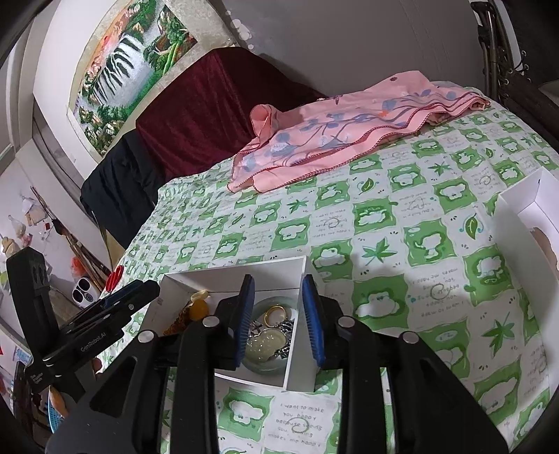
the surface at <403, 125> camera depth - 25.8 cm
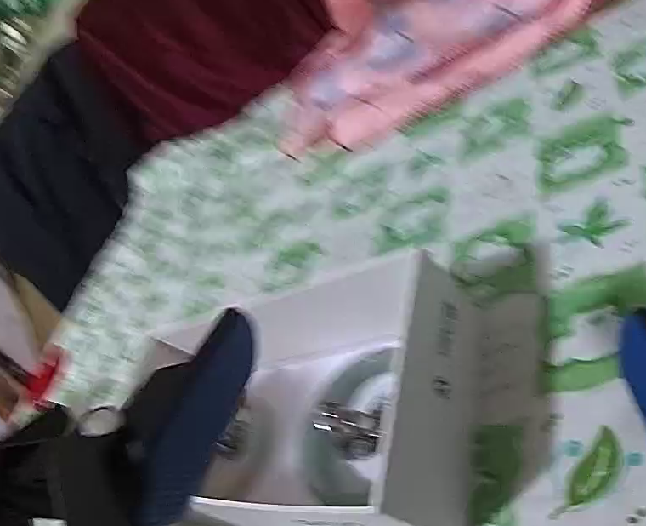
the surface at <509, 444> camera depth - 15.5 cm
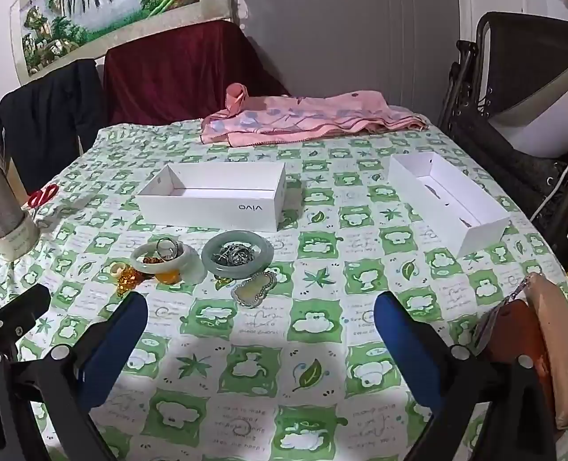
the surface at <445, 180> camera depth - 37.3 cm
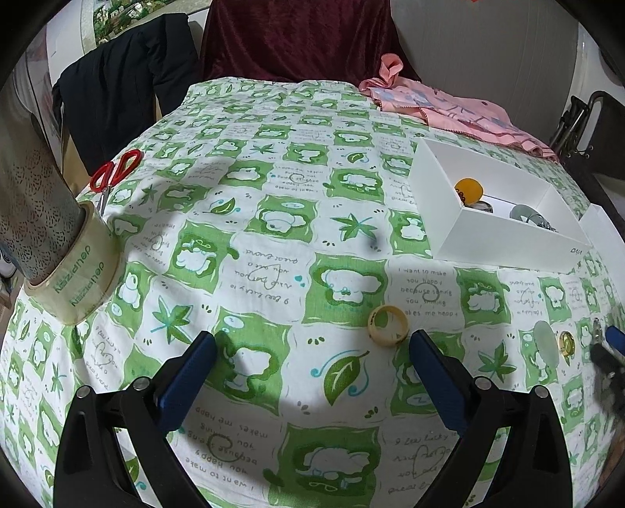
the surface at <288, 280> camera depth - 13.3 cm
